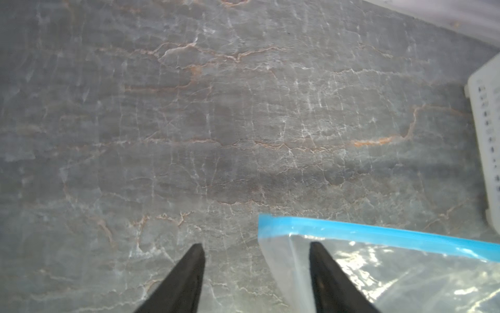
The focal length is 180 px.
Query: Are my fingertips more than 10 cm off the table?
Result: No.
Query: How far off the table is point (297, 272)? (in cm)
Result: It's 0.0 cm up.
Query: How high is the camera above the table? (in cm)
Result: It's 17.1 cm up.
